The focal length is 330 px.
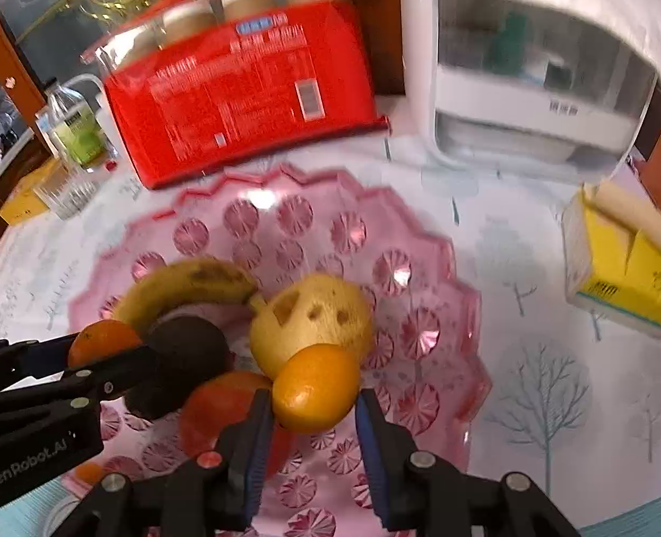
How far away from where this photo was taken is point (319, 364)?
110 millimetres

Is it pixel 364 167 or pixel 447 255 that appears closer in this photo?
pixel 447 255

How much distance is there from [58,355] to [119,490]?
12.1 cm

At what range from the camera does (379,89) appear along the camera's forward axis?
1.346 ft

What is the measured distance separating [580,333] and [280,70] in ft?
1.180

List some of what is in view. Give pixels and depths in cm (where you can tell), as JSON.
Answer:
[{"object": "smaller orange", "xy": [315, 388], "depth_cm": 10.5}, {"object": "yellow tissue pack", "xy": [626, 272]}, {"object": "pear", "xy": [313, 319], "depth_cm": 15.7}]

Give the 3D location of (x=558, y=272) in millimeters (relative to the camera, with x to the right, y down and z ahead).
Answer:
(199, -4, 233)

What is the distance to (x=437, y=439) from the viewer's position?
12.8cm

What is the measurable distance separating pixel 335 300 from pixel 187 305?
0.112 m

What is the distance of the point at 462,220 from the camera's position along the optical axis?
0.893ft

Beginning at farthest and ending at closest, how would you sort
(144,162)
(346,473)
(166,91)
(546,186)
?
(144,162), (546,186), (166,91), (346,473)

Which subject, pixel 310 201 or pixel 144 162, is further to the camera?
pixel 144 162

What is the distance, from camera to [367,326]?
6.62 inches

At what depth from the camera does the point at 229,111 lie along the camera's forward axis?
29.6 cm

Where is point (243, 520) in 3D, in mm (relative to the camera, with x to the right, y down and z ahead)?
(-20, 59, 58)

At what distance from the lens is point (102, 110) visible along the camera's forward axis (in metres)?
0.337

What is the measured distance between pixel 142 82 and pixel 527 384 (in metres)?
0.437

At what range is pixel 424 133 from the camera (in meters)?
0.295
